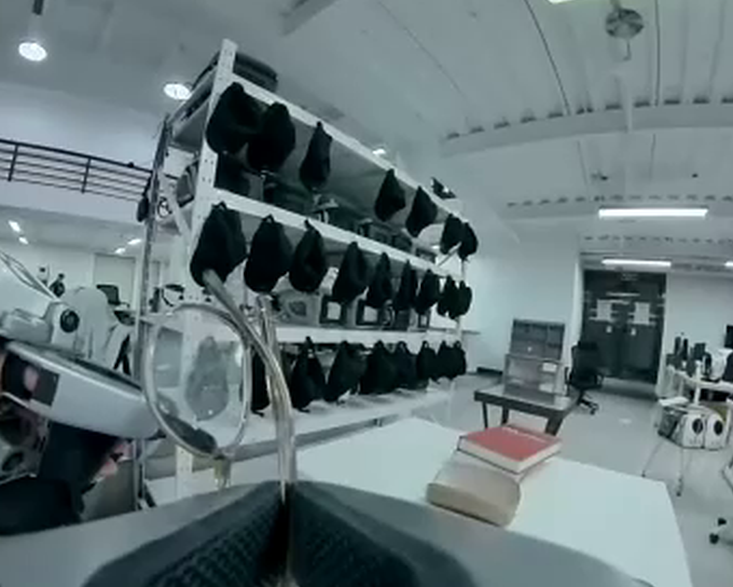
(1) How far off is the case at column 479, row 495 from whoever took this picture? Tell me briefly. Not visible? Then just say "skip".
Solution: 0.52 meters from the camera.
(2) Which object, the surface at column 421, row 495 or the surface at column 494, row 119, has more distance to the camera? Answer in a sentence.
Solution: The surface at column 494, row 119 is further away.
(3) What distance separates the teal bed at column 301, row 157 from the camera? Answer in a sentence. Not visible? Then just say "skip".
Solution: skip
